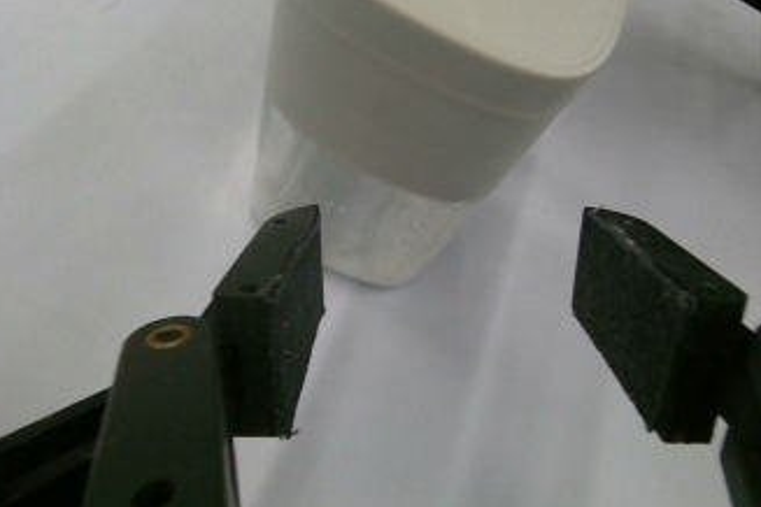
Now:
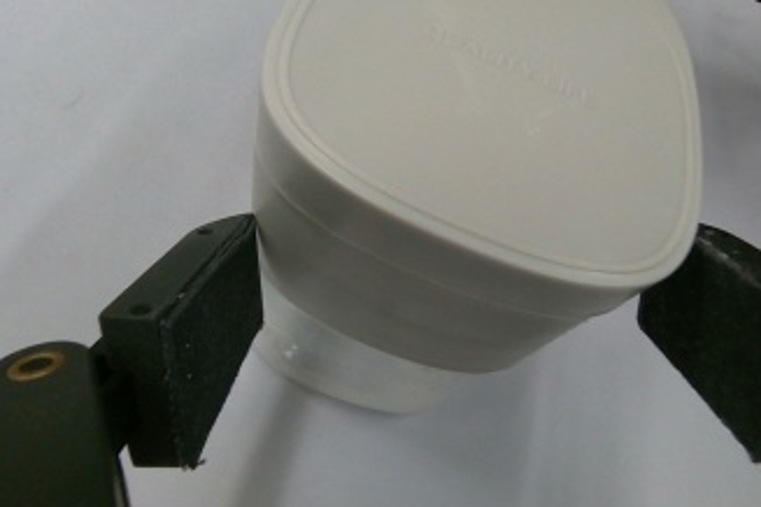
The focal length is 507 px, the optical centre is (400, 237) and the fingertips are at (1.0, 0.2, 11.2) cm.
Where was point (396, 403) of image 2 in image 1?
[389, 270]
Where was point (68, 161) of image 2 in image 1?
[104, 51]
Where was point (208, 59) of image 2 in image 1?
out of view
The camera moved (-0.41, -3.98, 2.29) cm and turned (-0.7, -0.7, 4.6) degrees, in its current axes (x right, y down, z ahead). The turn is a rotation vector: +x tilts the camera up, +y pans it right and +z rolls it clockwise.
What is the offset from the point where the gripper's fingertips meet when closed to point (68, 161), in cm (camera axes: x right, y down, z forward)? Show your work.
In image 1: (104, 51)
Lens distortion: small
With the camera's turn undone = (104, 51) rotated by (0.7, 0.7, -4.6) degrees = (97, 69)
Parallax in y = 69 - 161 = -92 px
Pixels from centre = 69 - 237 = -168 px
Depth = (focal length * move down - pixels from centre * move ahead) / parallax = (507 * (-3.98) - (-168) * 2.29) / (-92) = (-2017.86 - (-384.72)) / (-92) = -1633.14 / (-92) = 17.8 cm
Right of the camera = (x - centre x) * depth / focal length = (68 - 400) * 17.8 / 507 = -11.7 cm
Down from the camera = (y - centre y) * depth / focal length = (161 - 237) * 17.8 / 507 = -2.7 cm
Offset = (right, down, depth) - fingertips = (-11.7, -2.7, 17.8) - (1.0, 0.2, 11.2) = (-12.7, -2.9, 6.6) cm
Is that point where the fingertips would close? no
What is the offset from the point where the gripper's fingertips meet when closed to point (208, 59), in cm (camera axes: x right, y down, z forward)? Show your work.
In image 1: out of view, so can't triangulate
Estimated depth ~ 21.3 cm
Right of the camera = (x - centre x) * depth / focal length = (208 - 400) * 21.3 / 507 = -8.1 cm
Down from the camera = (y - centre y) * depth / focal length = (59 - 237) * 21.3 / 507 = -7.5 cm
Offset = (right, down, depth) - fingertips = (-8.1, -7.5, 21.3) - (1.0, 0.2, 11.2) = (-9.1, -7.7, 10.1) cm
Is that point where the fingertips would close? no
